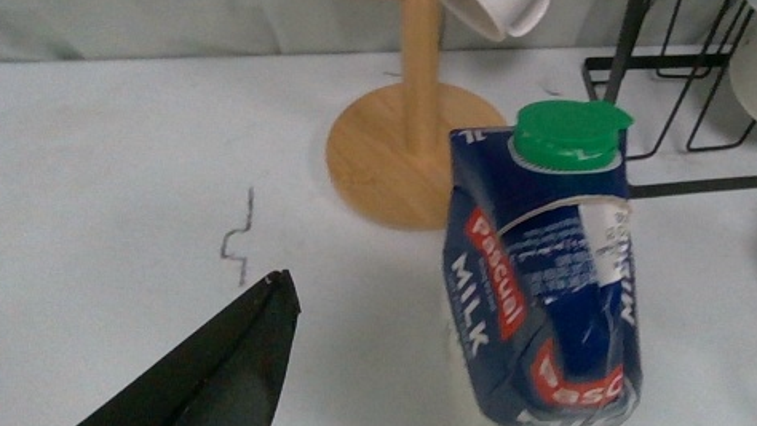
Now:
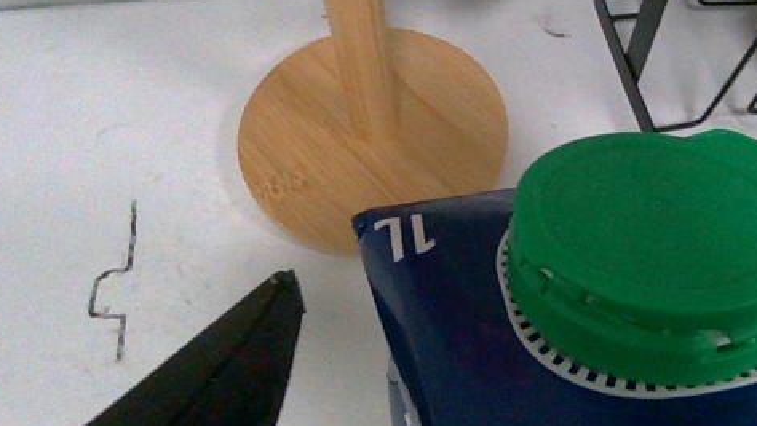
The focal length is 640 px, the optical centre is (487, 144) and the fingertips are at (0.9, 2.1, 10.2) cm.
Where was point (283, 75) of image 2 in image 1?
[357, 109]
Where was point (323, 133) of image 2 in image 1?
[385, 148]
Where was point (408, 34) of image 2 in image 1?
[447, 87]
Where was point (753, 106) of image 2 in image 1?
[689, 146]
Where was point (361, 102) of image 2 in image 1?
[417, 127]
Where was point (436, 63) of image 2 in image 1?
[466, 107]
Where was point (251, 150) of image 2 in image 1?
[335, 156]
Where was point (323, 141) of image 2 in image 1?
[385, 153]
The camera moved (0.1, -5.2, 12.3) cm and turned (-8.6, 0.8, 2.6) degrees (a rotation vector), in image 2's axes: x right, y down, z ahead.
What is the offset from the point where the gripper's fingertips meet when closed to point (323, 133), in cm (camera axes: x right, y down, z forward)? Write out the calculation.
Match in image 1: (385, 148)
Lens distortion: small
Without the rotation = (385, 148) rotated by (8.6, -0.8, -2.6) degrees = (373, 56)
Disparity in y = 56 - 133 = -77 px
Pixels from centre = 56 - 144 = -88 px
Depth = (focal length * move down - pixels from centre * move ahead) / disparity = (640 * (-5.2) - (-88) * 12.3) / (-77) = (-3328 - (-1082.4)) / (-77) = -2245.6 / (-77) = 29.2 cm
Right of the camera = (x - centre x) * depth / focal length = (323 - 487) * 29.2 / 640 = -7.5 cm
Down from the camera = (y - centre y) * depth / focal length = (133 - 144) * 29.2 / 640 = -0.5 cm
From the fingertips = (right, down, depth) - fingertips = (-7.5, -0.5, 29.2) - (0.9, 2.1, 10.2) = (-8.4, -2.6, 19.0) cm
Between the fingers? no
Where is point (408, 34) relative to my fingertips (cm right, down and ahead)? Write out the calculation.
Match in image 1: (447, 87)
Lens distortion: small
Without the rotation = (447, 87) rotated by (8.6, -0.8, -2.6) degrees = (432, -10)
Disparity in y = -10 - 34 = -44 px
Pixels from centre = -10 - 144 = -154 px
Depth = (focal length * move down - pixels from centre * move ahead) / disparity = (640 * (-5.2) - (-154) * 12.3) / (-44) = (-3328 - (-1894.2)) / (-44) = -1433.8 / (-44) = 32.6 cm
Right of the camera = (x - centre x) * depth / focal length = (408 - 487) * 32.6 / 640 = -4.0 cm
Down from the camera = (y - centre y) * depth / focal length = (34 - 144) * 32.6 / 640 = -5.6 cm
From the fingertips = (right, down, depth) - fingertips = (-4.0, -5.6, 32.6) - (0.9, 2.1, 10.2) = (-4.9, -7.7, 22.4) cm
Between the fingers? no
